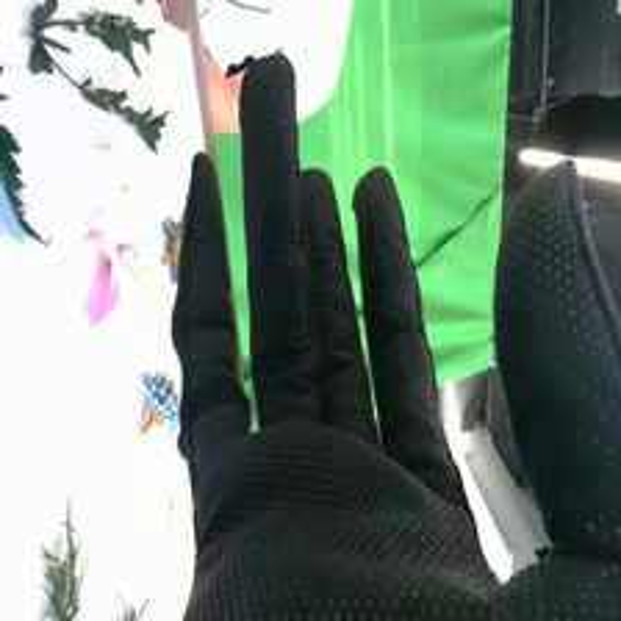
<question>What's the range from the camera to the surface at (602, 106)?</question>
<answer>That's 2364 millimetres.</answer>
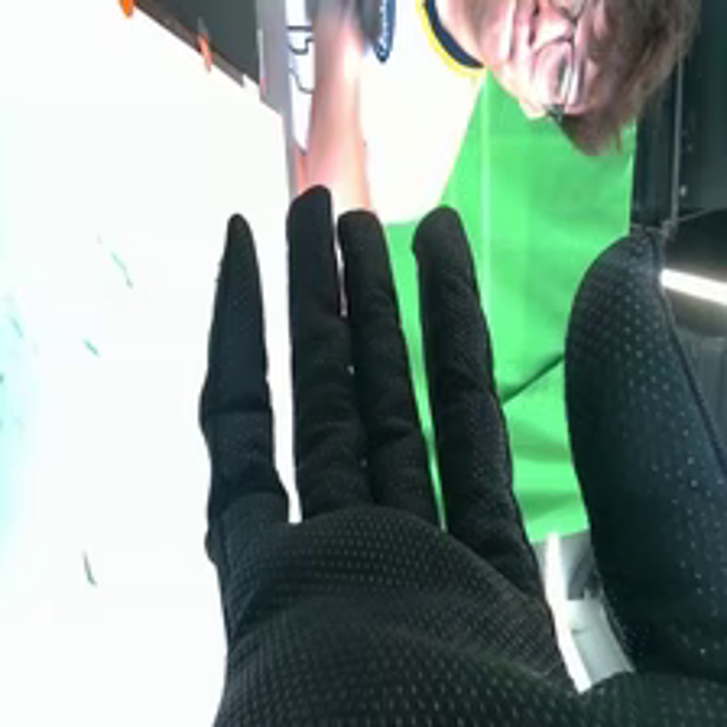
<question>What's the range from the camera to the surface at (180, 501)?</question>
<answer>That's 210 millimetres.</answer>
